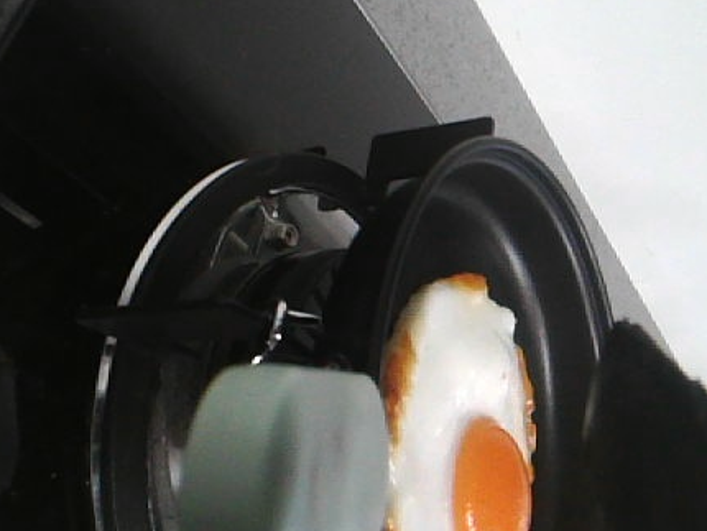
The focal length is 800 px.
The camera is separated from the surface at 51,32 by 21 cm.
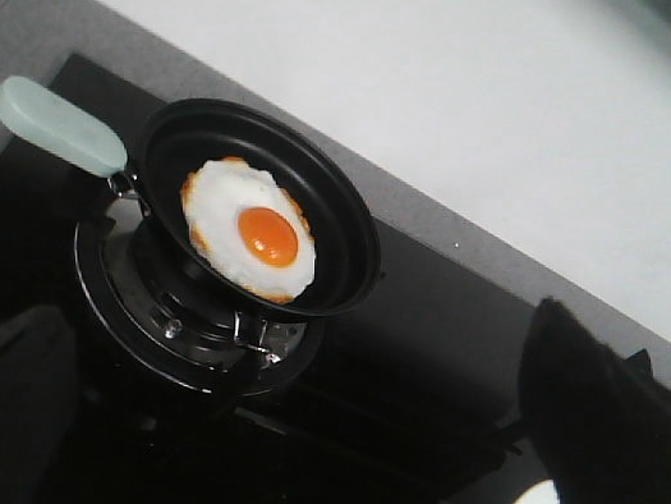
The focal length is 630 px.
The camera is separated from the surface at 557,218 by 74 cm.
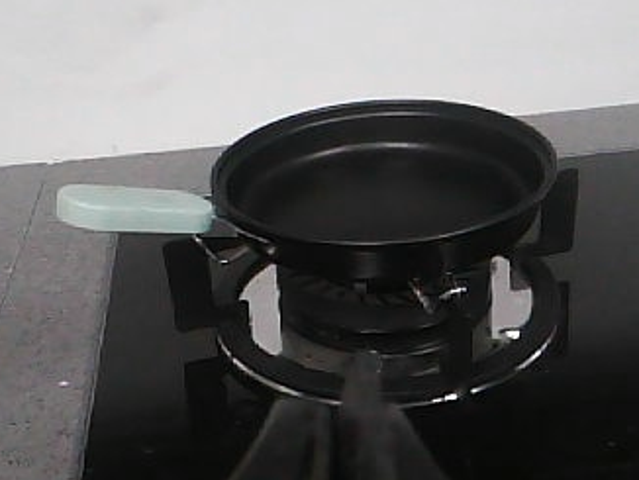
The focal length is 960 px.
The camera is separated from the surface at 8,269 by 59 cm.
